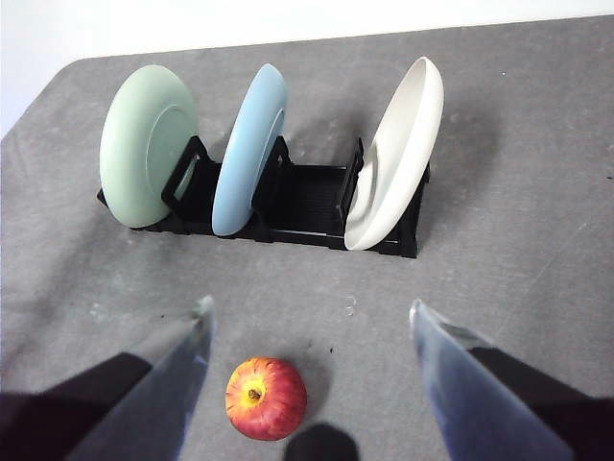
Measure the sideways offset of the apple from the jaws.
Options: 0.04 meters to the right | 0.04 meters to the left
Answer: 0.04 meters to the left
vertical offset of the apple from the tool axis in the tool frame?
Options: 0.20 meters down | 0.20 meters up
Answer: 0.20 meters down
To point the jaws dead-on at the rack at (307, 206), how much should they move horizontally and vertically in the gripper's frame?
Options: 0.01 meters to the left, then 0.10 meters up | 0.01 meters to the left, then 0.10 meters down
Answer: 0.01 meters to the left, then 0.10 meters down
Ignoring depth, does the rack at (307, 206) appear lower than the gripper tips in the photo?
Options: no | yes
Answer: no
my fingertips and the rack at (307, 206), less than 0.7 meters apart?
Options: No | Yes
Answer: Yes
